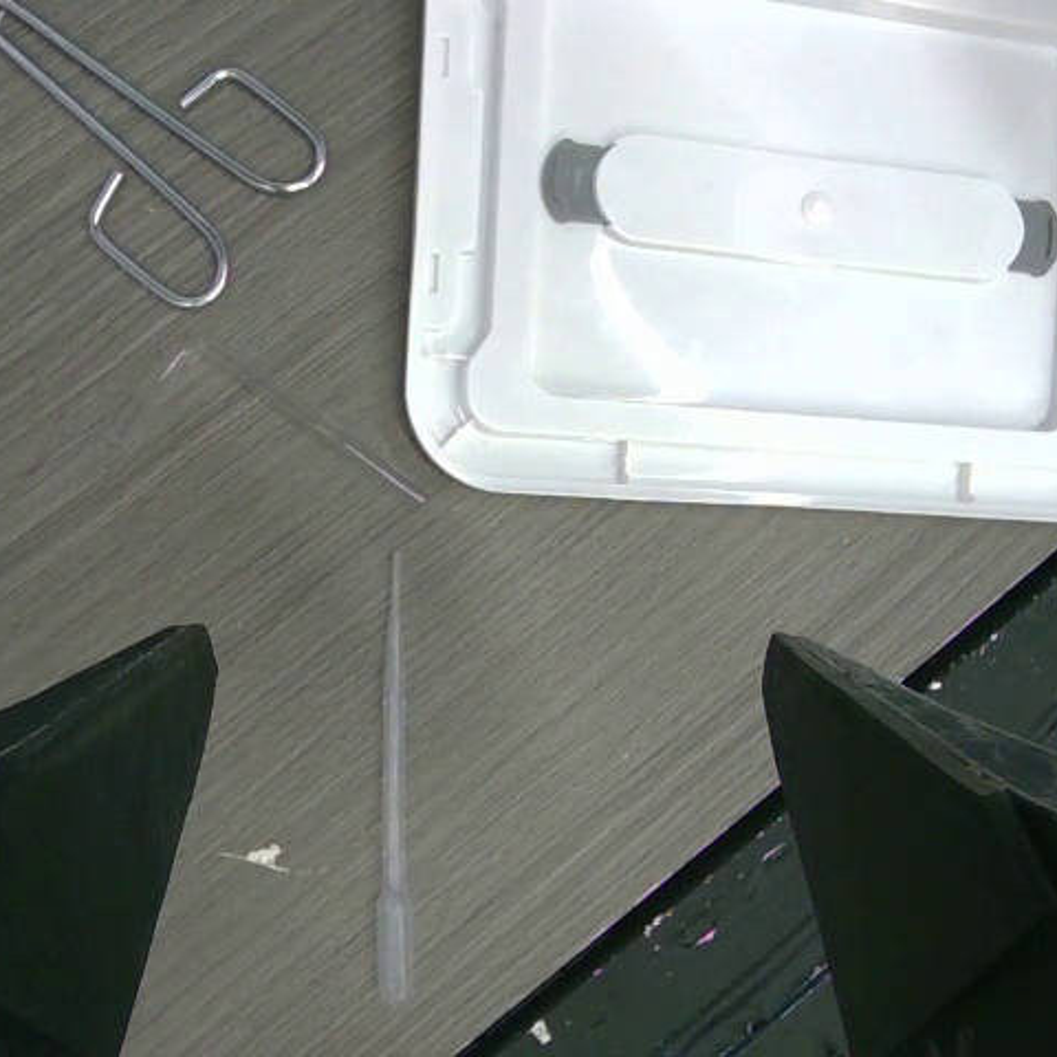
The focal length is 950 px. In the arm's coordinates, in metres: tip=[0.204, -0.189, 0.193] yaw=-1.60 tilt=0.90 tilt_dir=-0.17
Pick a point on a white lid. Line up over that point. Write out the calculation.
White lid: at (771, 342)
Going straight down, the gripper lands at: (399, 592)
Offset right in the image: about 0.134 m
Offset up in the image: about 0.091 m
Image right, in the arm's axes = (cos(yaw), sin(yaw)) = (cos(-1.60), sin(-1.60)) = (-0.029, -1.000)
Image up, in the arm's axes = (-sin(yaw), cos(yaw)) = (1.000, -0.029)
Move = offset right * image right + offset up * image up = 0.134 * (-0.029, -1.000) + 0.091 * (1.000, -0.029) = (0.087, -0.137) m
New position = tip + move = (0.204, -0.189) + (0.087, -0.137) = (0.291, -0.326) m
Length of the move = sqrt(0.087^2 + (-0.137)^2) = 0.162 m
Lined up already (within 0.02 m)? 0.162 >= 0.02, so no
